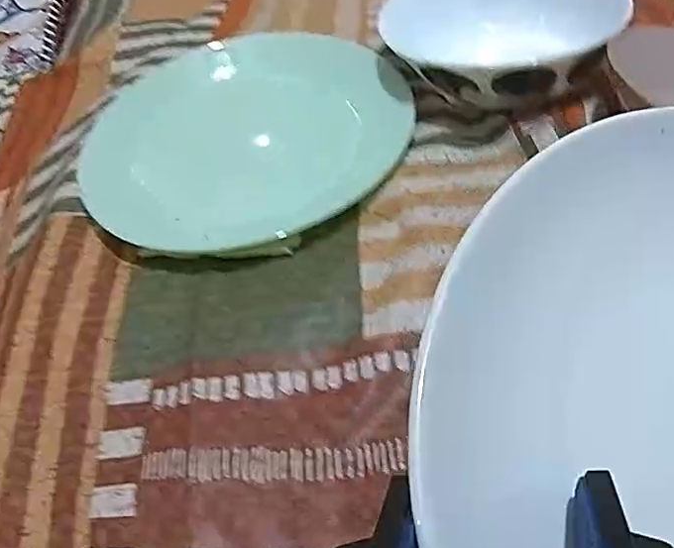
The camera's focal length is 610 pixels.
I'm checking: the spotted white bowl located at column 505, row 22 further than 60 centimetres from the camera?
No.

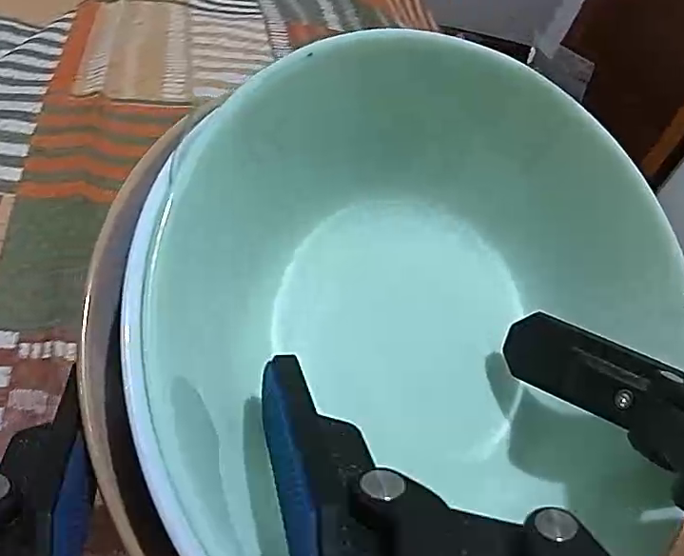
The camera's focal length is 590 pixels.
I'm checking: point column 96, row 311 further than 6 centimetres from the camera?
Yes.

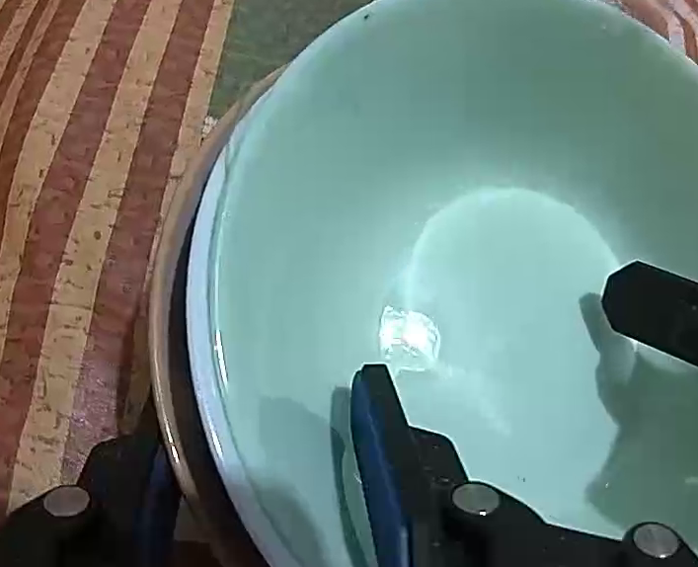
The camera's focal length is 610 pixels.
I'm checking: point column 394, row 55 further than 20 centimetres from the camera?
No.

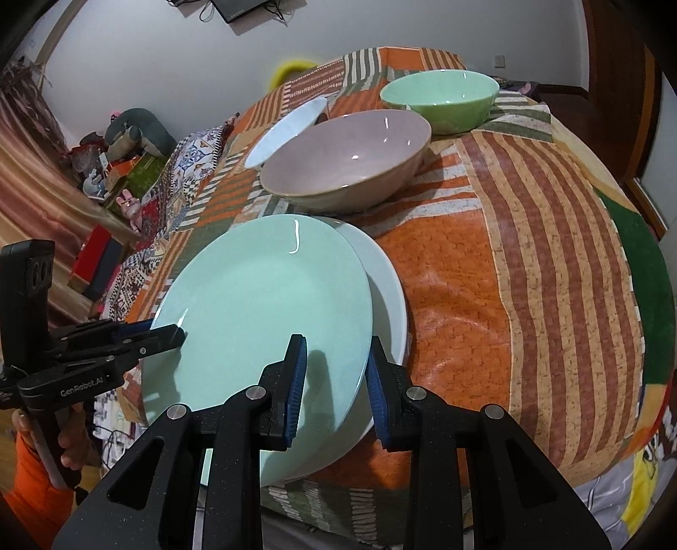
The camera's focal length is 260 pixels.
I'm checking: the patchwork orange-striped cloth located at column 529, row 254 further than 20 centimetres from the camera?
No.

